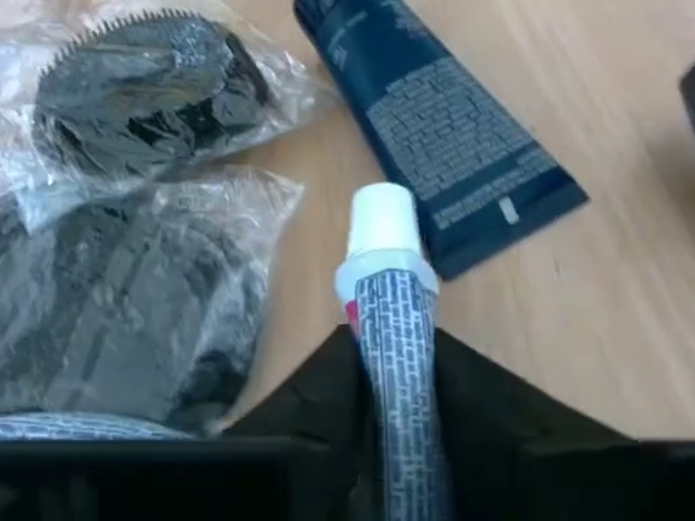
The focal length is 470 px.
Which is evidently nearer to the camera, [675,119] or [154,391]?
[154,391]

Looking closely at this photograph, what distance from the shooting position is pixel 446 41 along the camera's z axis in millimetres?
141

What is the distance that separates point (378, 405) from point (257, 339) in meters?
0.035

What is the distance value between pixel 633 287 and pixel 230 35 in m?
0.124

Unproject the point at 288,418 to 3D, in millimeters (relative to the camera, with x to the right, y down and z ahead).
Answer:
(-8, 22, 64)

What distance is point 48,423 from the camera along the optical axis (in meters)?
0.082

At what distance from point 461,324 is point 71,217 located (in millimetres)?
96

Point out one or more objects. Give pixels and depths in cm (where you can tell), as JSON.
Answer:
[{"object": "white-and-grey tube", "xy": [391, 326], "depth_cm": 8.3}, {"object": "white cap", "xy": [382, 229], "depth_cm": 9.2}, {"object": "bagged dark bundles", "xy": [91, 313], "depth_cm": 10.5}, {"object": "dark blue tube", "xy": [443, 133]}]

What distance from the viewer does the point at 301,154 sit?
12.6 cm

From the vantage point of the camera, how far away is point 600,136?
12.1 cm

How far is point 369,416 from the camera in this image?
3.19 inches

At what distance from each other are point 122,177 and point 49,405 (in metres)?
0.059

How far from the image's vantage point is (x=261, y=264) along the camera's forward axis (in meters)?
0.112

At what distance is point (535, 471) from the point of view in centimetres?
5.5

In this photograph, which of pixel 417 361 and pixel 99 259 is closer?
pixel 417 361

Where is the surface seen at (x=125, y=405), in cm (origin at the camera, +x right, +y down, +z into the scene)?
(-4.5, 3.0, 9.5)

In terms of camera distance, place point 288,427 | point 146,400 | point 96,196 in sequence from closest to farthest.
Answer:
point 288,427
point 146,400
point 96,196

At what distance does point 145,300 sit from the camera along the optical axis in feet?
0.350
